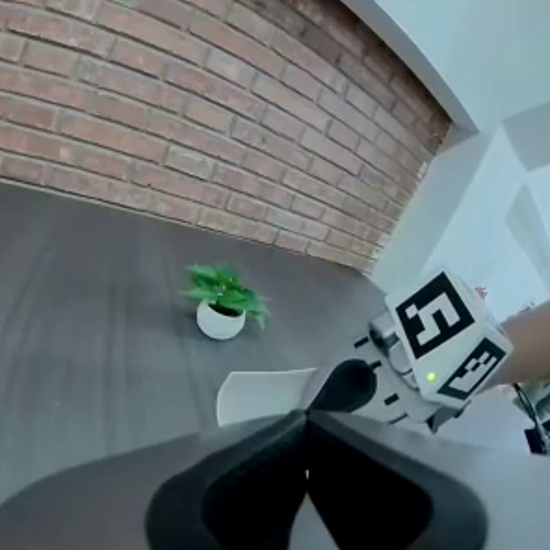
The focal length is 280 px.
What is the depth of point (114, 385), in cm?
22.2
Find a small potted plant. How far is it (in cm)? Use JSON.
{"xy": [227, 301], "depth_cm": 33.3}
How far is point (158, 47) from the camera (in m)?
0.461
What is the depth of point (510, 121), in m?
0.773
